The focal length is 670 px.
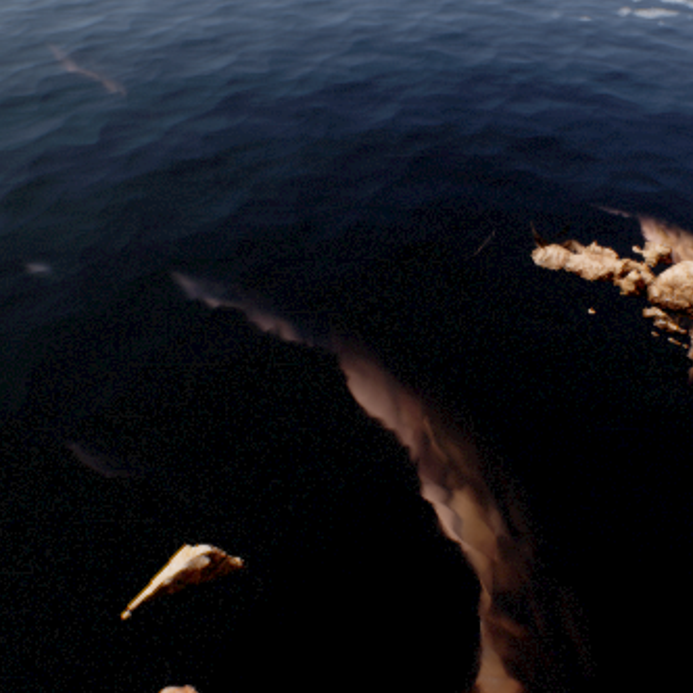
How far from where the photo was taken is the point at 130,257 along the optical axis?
43.3 m

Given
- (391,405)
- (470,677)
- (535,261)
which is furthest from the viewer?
(535,261)

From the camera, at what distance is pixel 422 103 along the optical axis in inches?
2389

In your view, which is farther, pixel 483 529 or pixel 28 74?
pixel 28 74

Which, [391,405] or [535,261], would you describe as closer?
[391,405]

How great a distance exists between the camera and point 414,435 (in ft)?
105

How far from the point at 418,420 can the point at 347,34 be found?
58.2m

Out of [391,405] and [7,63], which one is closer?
[391,405]

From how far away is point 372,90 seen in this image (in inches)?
2477

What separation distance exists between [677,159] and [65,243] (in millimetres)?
46616

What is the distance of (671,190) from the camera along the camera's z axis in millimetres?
48073

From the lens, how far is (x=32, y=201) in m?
48.6

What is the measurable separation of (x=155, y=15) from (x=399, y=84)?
111 ft

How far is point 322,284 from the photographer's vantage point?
133ft

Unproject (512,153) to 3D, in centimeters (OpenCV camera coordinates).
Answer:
(1389, -1614, 5302)

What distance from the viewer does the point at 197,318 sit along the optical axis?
38.8 m

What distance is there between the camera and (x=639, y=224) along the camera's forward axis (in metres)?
44.7

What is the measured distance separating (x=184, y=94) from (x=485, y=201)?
3127 cm

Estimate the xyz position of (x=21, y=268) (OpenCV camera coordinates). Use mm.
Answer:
(-18895, -4902, 42816)

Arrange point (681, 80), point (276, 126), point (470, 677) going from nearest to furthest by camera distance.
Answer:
point (470, 677) < point (276, 126) < point (681, 80)

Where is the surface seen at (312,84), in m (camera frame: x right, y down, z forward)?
(-3.02, -25.48, 63.99)

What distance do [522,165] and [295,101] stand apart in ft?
73.7

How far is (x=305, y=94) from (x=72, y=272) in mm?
30145
